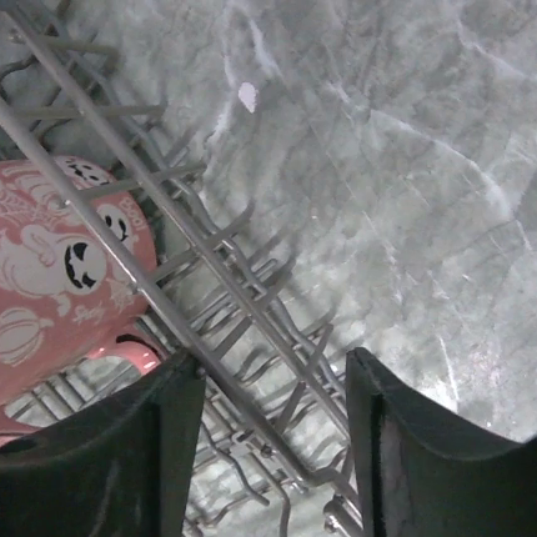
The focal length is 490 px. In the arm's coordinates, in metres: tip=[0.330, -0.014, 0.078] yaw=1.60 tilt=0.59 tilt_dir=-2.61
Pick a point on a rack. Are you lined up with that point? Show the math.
Rack: at (276, 386)
Spot straight below the gripper: (338, 278)
Offset right in the image ≈ -0.029 m
Offset up in the image ≈ -0.060 m
Image right, in the arm's axes = (cos(yaw), sin(yaw)) = (cos(1.60), sin(1.60)) = (-0.029, 1.000)
Image up, in the arm's axes = (-sin(yaw), cos(yaw)) = (-1.000, -0.029)
Move = offset right × image right + offset up × image up = -0.029 × (-0.029, 1.000) + (-0.060) × (-1.000, -0.029) = (0.061, -0.027) m
New position = tip + move = (0.330, -0.014) + (0.061, -0.027) = (0.391, -0.041) m
Distance to move = √(0.061² + (-0.027)²) = 0.067 m
Lined up (within 0.02 m)? 0.067 ≥ 0.02, so no
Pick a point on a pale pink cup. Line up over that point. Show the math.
Pale pink cup: at (6, 292)
Spot straight below the gripper: (338, 278)
Offset right in the image ≈ -0.084 m
Offset up in the image ≈ 0.016 m (measured in the arm's xy plane; from this camera angle, the point appears below the landing spot)
Image right, in the arm's axes = (cos(yaw), sin(yaw)) = (cos(1.60), sin(1.60)) = (-0.029, 1.000)
Image up, in the arm's axes = (-sin(yaw), cos(yaw)) = (-1.000, -0.029)
Move = offset right × image right + offset up × image up = -0.084 × (-0.029, 1.000) + 0.016 × (-1.000, -0.029) = (-0.014, -0.084) m
New position = tip + move = (0.330, -0.014) + (-0.014, -0.084) = (0.316, -0.098) m
Distance to move = √((-0.014)² + (-0.084)²) = 0.085 m
Already lined up (within 0.02 m)? 0.085 ≥ 0.02, so no
